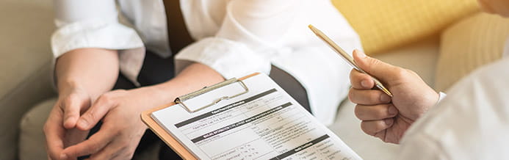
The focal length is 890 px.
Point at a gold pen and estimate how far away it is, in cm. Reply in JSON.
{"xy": [347, 57], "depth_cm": 117.6}
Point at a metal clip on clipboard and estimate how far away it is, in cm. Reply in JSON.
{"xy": [208, 89], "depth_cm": 124.4}
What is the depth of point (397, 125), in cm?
124.7
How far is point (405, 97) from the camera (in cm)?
118.7
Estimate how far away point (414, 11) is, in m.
1.721
